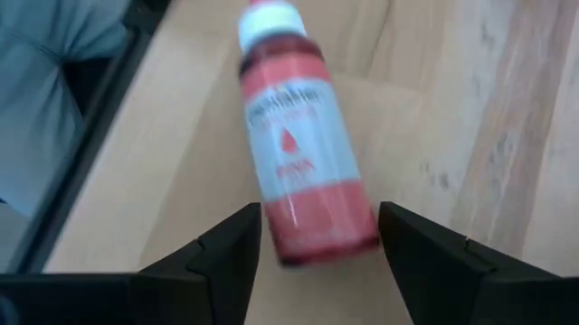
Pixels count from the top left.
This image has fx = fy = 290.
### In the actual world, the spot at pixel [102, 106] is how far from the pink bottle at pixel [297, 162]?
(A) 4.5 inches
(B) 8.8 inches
(A) 4.5 inches

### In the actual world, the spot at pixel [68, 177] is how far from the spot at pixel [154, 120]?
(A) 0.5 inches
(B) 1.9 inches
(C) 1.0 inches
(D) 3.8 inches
(B) 1.9 inches

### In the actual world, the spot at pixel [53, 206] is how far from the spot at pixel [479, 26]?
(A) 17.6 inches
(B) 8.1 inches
(B) 8.1 inches

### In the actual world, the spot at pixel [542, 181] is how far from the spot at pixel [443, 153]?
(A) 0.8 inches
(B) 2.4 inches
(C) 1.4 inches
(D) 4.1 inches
(C) 1.4 inches

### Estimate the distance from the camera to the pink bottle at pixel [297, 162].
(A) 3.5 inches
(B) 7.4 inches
(A) 3.5 inches

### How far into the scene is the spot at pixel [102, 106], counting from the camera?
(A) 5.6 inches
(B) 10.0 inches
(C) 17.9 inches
(A) 5.6 inches

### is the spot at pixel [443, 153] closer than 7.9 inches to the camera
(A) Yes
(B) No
(A) Yes

